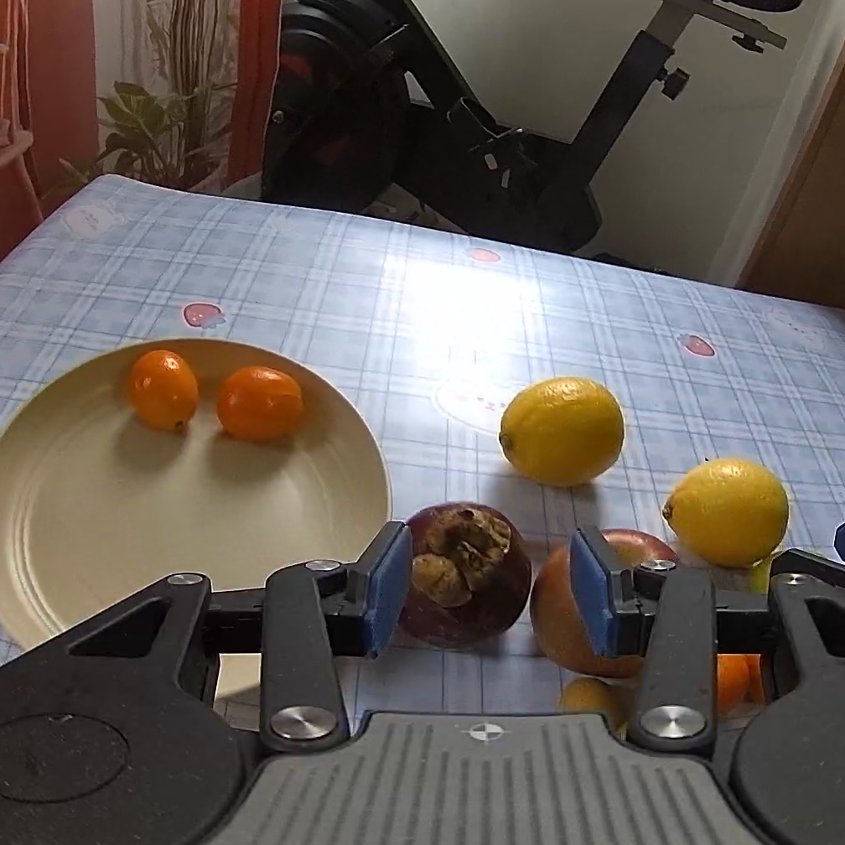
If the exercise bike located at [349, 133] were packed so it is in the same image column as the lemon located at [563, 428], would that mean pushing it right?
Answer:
Yes
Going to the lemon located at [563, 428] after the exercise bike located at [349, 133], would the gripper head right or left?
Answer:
Right
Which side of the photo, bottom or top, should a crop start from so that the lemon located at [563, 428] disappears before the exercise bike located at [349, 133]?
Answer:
Bottom
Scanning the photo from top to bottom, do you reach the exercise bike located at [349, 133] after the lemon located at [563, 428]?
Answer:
No
